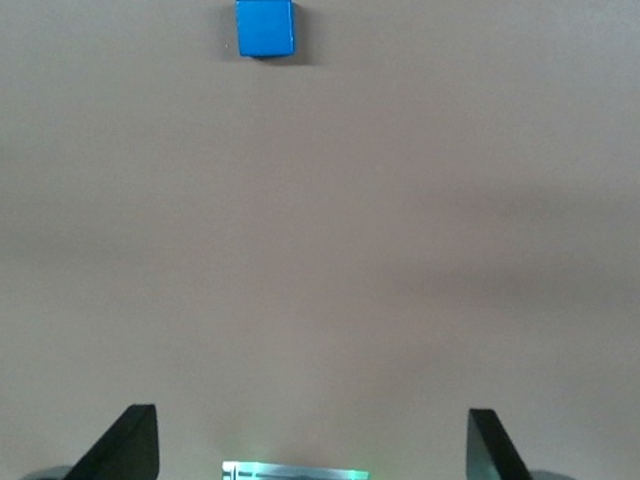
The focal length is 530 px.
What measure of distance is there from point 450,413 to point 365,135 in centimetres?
36.9

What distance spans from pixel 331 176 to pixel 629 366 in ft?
1.447

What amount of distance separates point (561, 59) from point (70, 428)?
723 mm

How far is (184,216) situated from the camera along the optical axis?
1.924ft

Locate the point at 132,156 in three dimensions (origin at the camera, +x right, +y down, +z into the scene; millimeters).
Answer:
(-197, -89, 566)

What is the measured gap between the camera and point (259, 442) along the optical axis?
2.255ft

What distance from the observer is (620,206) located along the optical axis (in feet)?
1.854

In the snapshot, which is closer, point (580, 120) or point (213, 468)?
point (580, 120)

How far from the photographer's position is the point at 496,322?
61.8 cm

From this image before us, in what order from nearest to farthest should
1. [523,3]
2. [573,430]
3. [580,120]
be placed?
[523,3] < [580,120] < [573,430]

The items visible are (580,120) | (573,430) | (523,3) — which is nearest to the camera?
(523,3)

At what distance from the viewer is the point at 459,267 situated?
1.955 ft

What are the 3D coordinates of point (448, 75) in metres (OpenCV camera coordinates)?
(0.131, -0.167, 0.526)

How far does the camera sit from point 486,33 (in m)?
0.510

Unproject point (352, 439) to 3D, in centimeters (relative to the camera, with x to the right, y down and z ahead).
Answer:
(4.2, 25.7, 68.2)

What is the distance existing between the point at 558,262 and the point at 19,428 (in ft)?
2.276

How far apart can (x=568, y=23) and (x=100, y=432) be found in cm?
72.4

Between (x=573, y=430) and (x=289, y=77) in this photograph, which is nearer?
(x=289, y=77)

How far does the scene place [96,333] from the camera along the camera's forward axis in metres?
0.640

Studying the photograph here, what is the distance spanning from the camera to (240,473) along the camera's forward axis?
706 millimetres

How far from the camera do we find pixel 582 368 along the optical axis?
0.636 metres

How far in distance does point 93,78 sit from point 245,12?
0.184 m

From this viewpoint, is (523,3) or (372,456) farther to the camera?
(372,456)
